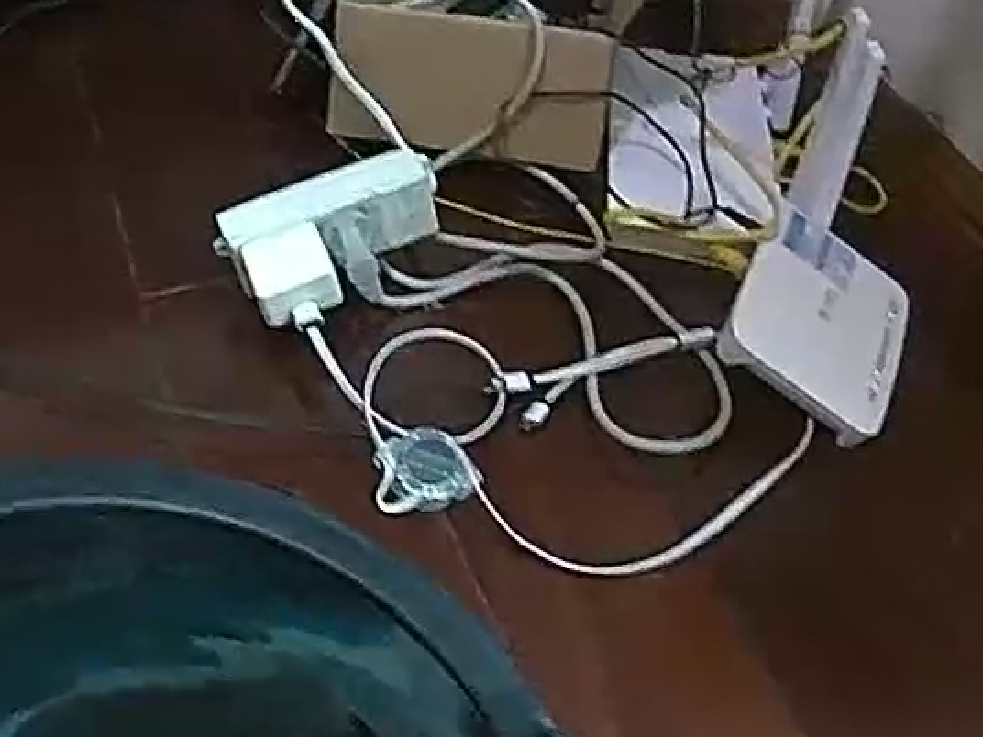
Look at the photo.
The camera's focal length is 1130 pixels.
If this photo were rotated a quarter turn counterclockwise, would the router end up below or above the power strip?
above
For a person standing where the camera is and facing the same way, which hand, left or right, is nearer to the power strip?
left
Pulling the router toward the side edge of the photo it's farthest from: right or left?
left
